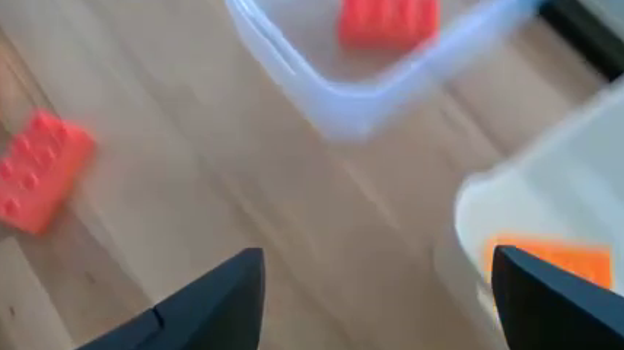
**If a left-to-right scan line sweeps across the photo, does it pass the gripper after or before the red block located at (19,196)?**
after

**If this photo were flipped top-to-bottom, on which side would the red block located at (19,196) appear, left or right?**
left

